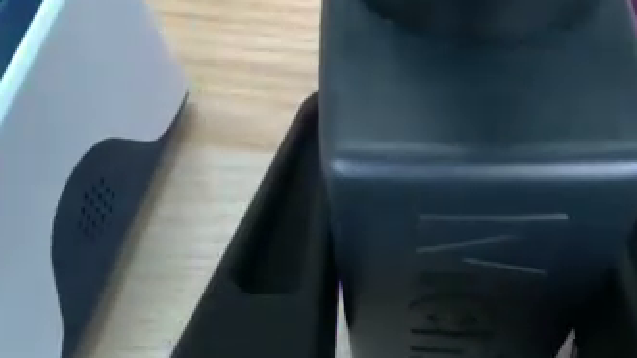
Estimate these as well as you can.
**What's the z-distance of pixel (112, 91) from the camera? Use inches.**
Around 6.5 inches.

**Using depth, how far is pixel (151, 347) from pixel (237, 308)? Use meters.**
Around 0.096 meters.

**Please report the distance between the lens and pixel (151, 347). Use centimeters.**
Around 16.7 centimeters.

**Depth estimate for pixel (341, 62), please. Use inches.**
Around 2.8 inches.

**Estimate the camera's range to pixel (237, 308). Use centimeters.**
Around 8.0 centimeters.

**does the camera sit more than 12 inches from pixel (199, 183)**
No.

